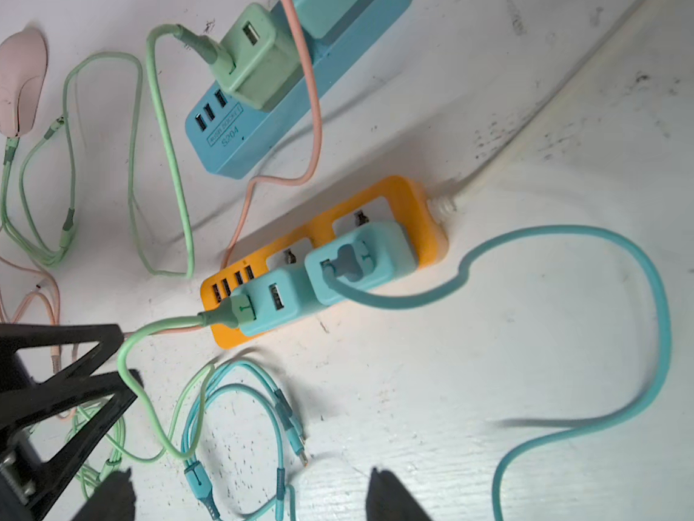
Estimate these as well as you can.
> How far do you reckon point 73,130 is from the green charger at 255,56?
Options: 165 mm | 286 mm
286 mm
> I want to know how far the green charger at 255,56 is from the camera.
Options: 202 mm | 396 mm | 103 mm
202 mm
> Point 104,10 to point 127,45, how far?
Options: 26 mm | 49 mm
49 mm
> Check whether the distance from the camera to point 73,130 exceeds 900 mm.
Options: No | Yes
No
